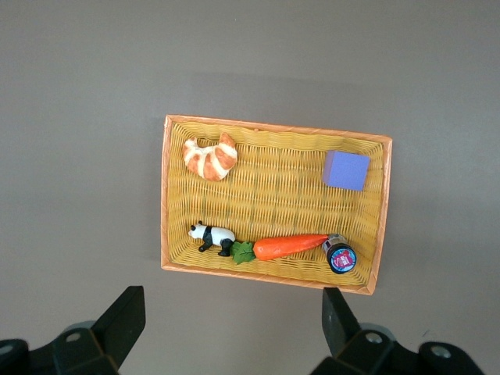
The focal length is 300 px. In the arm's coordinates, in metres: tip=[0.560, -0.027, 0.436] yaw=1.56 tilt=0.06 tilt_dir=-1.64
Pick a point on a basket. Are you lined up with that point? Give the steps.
Basket: at (273, 194)
Spot straight below the gripper: (261, 203)
Offset right in the image ≈ 0.024 m
Offset up in the image ≈ 0.017 m
Image right, in the arm's axes = (cos(yaw), sin(yaw)) = (cos(1.56), sin(1.56)) = (0.011, 1.000)
Image up, in the arm's axes = (-sin(yaw), cos(yaw)) = (-1.000, 0.011)
Move = offset right × image right + offset up × image up = 0.024 × (0.011, 1.000) + 0.017 × (-1.000, 0.011) = (-0.017, 0.024) m
New position = tip + move = (0.560, -0.027) + (-0.017, 0.024) = (0.543, -0.003) m
Length of the move = √((-0.017)² + 0.024²) = 0.029 m
Lined up (within 0.02 m)? 0.029 ≥ 0.02, so no
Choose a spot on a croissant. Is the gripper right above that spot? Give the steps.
Croissant: at (212, 162)
Spot straight below the gripper: (261, 203)
Offset right in the image ≈ -0.085 m
Offset up in the image ≈ 0.083 m
Image right, in the arm's axes = (cos(yaw), sin(yaw)) = (cos(1.56), sin(1.56)) = (0.011, 1.000)
Image up, in the arm's axes = (-sin(yaw), cos(yaw)) = (-1.000, 0.011)
Move = offset right × image right + offset up × image up = -0.085 × (0.011, 1.000) + 0.083 × (-1.000, 0.011) = (-0.084, -0.084) m
New position = tip + move = (0.560, -0.027) + (-0.084, -0.084) = (0.476, -0.111) m
Length of the move = √((-0.084)² + (-0.084)²) = 0.119 m
Lined up (within 0.02 m)? 0.119 ≥ 0.02, so no
